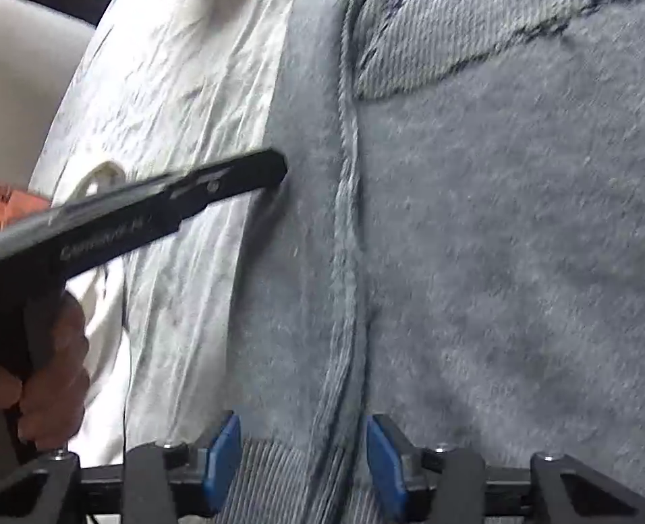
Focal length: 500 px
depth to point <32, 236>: 153 millimeters
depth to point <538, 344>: 134 millimeters
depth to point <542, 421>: 126 millimeters
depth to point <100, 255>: 163 millimeters
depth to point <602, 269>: 126 millimeters
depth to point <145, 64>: 585 millimeters
